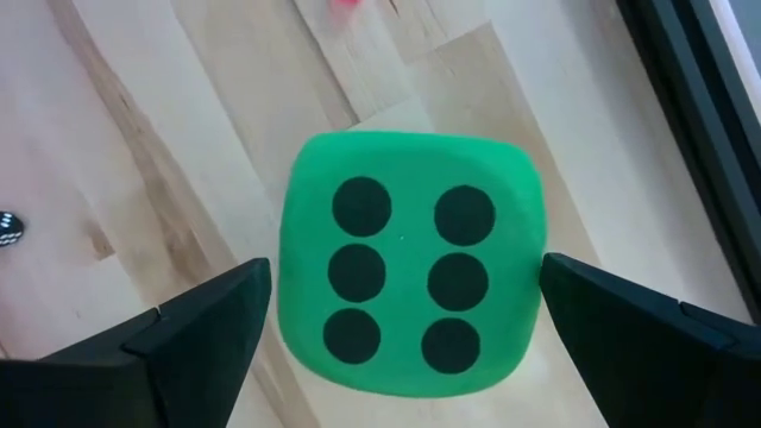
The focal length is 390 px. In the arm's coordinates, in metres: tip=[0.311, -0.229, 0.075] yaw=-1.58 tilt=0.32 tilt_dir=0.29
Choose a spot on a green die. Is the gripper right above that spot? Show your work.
Green die: pixel (413, 230)
Spot straight below the gripper: (415, 279)
Error right in the image: about -0.001 m
Error up in the image: about 0.014 m
Image right, in the arm's axes = (cos(yaw), sin(yaw)) = (cos(-1.58), sin(-1.58)) = (-0.009, -1.000)
Image up, in the arm's axes = (-sin(yaw), cos(yaw)) = (1.000, -0.009)
Move = error right * image right + error up * image up = -0.001 * (-0.009, -1.000) + 0.014 * (1.000, -0.009) = (0.014, 0.001) m
New position = tip + move = (0.311, -0.229) + (0.014, 0.001) = (0.325, -0.228) m
Length of the move = sqrt(0.014^2 + 0.001^2) = 0.014 m
Lined up (within 0.02 m)? 0.014 < 0.02, so yes
